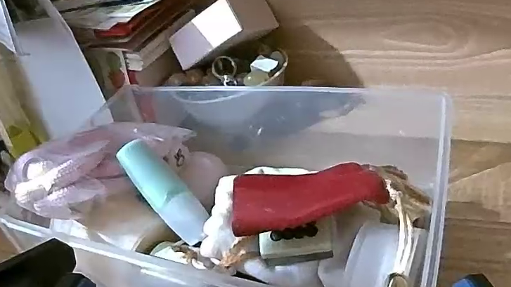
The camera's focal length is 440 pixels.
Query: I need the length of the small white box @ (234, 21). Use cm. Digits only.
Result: 9.6
